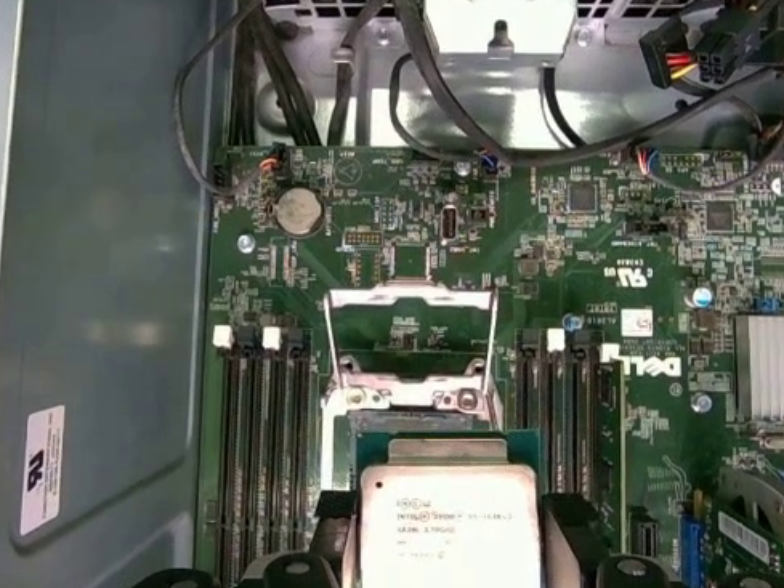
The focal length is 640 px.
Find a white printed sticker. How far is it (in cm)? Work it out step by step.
Location: (44, 434)
Edges: (39, 525), (45, 410)
Size in the image = sqrt((45 - 39)**2 + (525 - 410)**2) = 115 px
Real size ~ 3.0 cm
Distance from the camera = focal length * real size / size in the image = 640 * 3.0 / 115 = 16.7 cm
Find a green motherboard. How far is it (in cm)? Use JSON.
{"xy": [621, 279], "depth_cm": 27.0}
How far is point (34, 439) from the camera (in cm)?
16.1
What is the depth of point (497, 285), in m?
0.272
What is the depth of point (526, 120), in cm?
29.2
